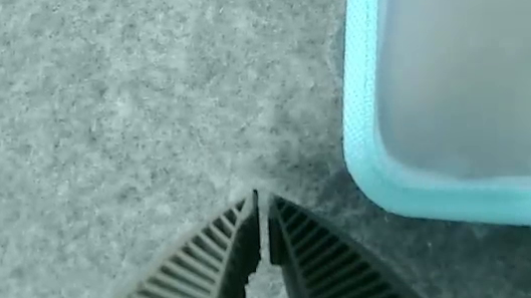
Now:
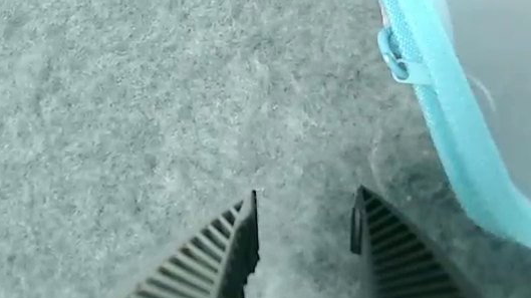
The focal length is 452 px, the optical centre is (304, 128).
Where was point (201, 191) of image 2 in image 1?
[154, 110]
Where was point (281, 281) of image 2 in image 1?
[247, 188]
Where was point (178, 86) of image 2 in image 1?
[117, 5]
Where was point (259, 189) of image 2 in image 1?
[214, 99]
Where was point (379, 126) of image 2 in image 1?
[334, 15]
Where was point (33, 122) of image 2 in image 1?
out of view
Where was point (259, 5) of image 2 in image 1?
out of view
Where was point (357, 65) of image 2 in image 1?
out of view
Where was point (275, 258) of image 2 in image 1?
[238, 166]
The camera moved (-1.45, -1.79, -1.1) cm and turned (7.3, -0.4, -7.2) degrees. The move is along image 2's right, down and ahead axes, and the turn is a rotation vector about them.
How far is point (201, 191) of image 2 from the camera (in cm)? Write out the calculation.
Same point in image 1: (154, 110)
Lens distortion: small
With the camera's turn undone = (154, 110) rotated by (-7.3, 0.4, 7.2) degrees = (157, 149)
Disparity in x = 157 - 201 = -44 px
Pixels from centre = 157 - 304 = -147 px
Depth = (focal length · move right - pixels from centre · move ahead) / disparity = (452 · (-1.45) - (-147) · (-1.1)) / (-44) = (-655.4 - 161.7) / (-44) = -817.1 / (-44) = 18.6 cm
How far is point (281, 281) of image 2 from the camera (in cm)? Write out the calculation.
Same point in image 1: (247, 188)
Lens distortion: small
With the camera's turn undone = (247, 188) rotated by (-7.3, 0.4, 7.2) degrees = (238, 240)
Disparity in x = 238 - 281 = -43 px
Pixels from centre = 238 - 304 = -66 px
Depth = (focal length · move right - pixels from centre · move ahead) / disparity = (452 · (-1.45) - (-66) · (-1.1)) / (-43) = (-655.4 - 72.6) / (-43) = -728 / (-43) = 16.9 cm
